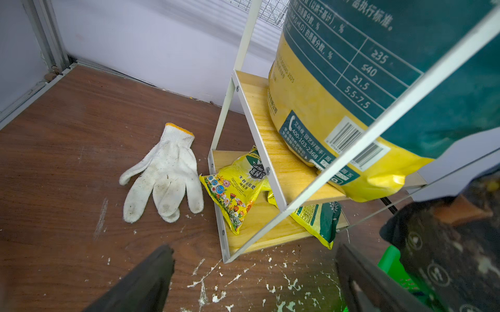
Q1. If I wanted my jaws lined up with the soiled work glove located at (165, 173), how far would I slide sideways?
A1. 16.0 centimetres left

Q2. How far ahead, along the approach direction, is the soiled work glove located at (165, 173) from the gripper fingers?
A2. 21.1 centimetres

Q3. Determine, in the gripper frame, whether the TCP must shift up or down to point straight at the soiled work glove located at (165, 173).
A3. down

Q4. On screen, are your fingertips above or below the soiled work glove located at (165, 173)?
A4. below

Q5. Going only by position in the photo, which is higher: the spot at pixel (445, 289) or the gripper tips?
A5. the gripper tips

